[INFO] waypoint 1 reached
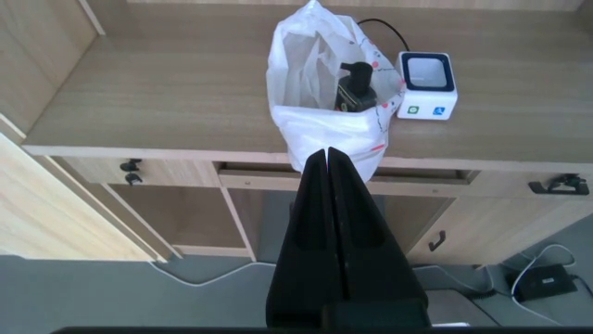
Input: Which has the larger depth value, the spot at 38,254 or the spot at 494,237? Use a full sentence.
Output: Between the spot at 38,254 and the spot at 494,237, the one lying at greater depth is the spot at 38,254.
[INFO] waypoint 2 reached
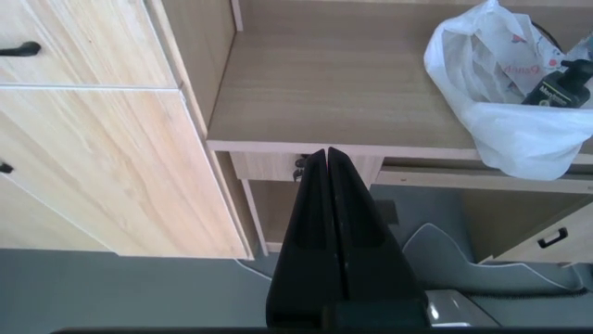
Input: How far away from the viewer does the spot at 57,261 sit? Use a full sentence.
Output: The spot at 57,261 appears at a camera distance of 47.0 inches.
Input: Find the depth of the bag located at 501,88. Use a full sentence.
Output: The z-distance from the camera to the bag located at 501,88 is 24.6 inches.
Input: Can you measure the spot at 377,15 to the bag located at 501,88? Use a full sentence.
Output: From the spot at 377,15 to the bag located at 501,88 it is 13.7 inches.
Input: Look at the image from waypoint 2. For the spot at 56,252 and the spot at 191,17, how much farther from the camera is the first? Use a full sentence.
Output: Along the depth axis, the spot at 56,252 lies beyond the spot at 191,17 by 29.1 inches.
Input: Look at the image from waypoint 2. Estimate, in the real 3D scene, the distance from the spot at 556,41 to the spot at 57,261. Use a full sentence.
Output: The segment joining the spot at 556,41 and the spot at 57,261 has a length of 66.5 inches.
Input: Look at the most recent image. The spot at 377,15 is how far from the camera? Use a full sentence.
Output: The distance between the lens and the spot at 377,15 is 30.9 inches.
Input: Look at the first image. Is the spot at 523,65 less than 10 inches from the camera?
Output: no
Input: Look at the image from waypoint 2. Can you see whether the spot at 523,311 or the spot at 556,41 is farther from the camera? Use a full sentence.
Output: When the spot at 523,311 and the spot at 556,41 are compared by camera distance, the farther is the spot at 523,311.
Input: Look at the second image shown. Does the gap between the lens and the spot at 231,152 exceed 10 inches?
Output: yes
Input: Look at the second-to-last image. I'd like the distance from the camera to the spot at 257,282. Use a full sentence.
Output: In camera coordinates, the spot at 257,282 has a depth of 44.6 inches.
